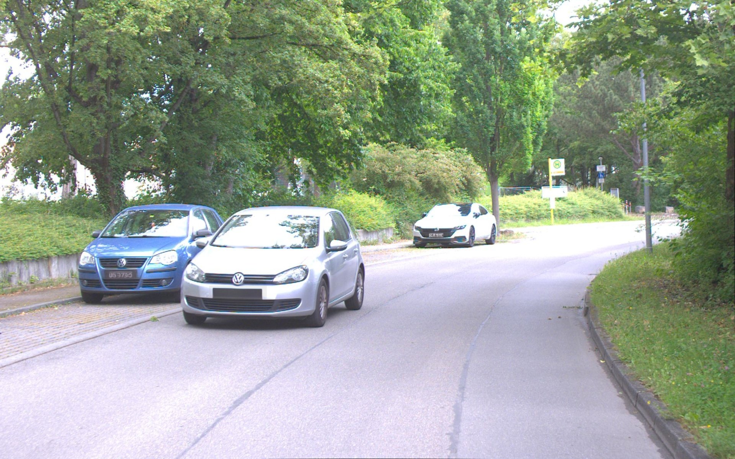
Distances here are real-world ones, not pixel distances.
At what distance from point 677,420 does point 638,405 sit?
1546 millimetres

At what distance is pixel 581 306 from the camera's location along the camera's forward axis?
64.0ft

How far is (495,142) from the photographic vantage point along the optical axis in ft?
155

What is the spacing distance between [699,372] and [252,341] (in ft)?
19.3

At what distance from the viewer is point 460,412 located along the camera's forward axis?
9.92 meters

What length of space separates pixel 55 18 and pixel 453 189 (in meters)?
25.7

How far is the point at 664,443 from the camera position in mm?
8695

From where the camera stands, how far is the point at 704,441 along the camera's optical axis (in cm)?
786

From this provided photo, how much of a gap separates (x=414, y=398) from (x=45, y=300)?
397 inches

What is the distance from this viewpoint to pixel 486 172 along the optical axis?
54.6 metres

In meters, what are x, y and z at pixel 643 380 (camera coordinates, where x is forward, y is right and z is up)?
(10.74, 2.28, -1.26)

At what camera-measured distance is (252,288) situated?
15.8 m

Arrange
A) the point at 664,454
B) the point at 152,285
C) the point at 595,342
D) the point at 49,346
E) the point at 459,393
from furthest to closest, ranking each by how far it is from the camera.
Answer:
the point at 152,285
the point at 595,342
the point at 49,346
the point at 459,393
the point at 664,454

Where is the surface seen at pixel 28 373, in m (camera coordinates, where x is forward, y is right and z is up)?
(11.71, -3.01, -1.32)

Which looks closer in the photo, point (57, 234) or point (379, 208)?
point (57, 234)

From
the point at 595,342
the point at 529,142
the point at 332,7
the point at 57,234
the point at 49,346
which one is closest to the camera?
the point at 49,346

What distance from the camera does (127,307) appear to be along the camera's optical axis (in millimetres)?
18607

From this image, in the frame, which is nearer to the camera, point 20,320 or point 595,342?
point 595,342

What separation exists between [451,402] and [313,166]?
33970mm

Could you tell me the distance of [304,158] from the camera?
42.2 meters

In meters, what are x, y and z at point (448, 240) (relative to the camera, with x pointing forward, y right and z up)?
(41.06, 2.62, -0.49)

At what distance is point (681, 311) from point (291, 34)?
1557 cm

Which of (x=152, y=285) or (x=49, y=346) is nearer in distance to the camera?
(x=49, y=346)
